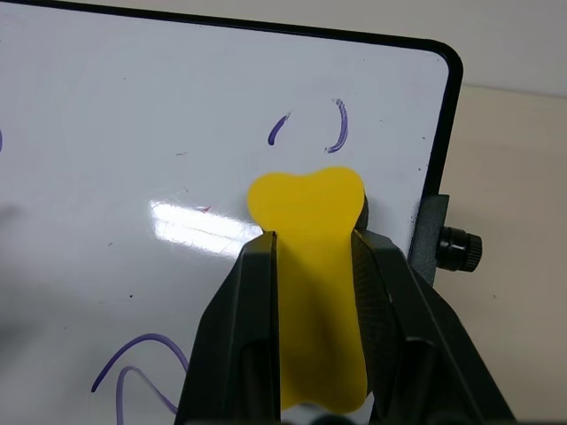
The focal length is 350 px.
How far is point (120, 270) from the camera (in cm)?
12.5
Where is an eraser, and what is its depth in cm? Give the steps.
Position in the image: (310, 266)
Opposite edges: (305, 175), (308, 401)
Size in pixels = sqrt((308 - 305)^2 + (401 - 175)^2) = 226 px
Physical size ≈ 6.5 cm
Distance from the camera = focal length * physical size / size in pixels = 350 * 6.5 / 226 = 10.1 cm
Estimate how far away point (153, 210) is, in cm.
13.0
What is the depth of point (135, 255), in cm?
12.6
